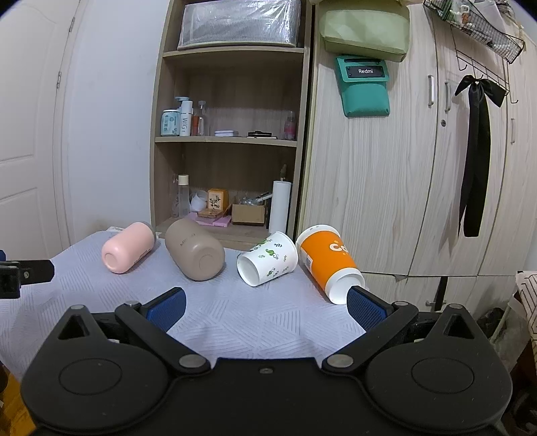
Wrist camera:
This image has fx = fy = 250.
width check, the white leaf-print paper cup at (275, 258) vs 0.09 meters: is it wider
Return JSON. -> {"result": false}
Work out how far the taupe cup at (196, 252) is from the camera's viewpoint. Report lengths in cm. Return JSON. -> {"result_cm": 36}
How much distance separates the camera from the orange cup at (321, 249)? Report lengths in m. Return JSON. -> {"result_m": 0.40}
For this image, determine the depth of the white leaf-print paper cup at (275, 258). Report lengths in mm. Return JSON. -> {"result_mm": 381}
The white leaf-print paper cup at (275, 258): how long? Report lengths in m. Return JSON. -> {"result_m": 0.10}
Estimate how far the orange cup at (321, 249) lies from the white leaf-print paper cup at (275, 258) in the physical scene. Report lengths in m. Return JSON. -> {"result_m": 0.08}
